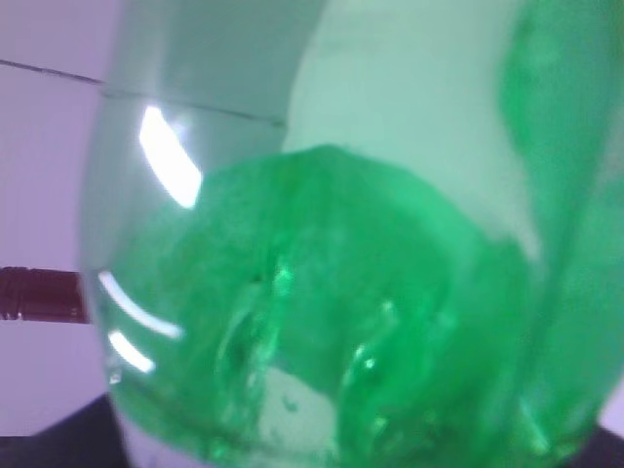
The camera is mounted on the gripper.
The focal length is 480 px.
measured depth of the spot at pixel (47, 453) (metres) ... 0.06
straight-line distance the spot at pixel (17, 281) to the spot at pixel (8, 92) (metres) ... 0.17
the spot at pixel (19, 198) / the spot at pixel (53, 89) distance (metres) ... 0.09
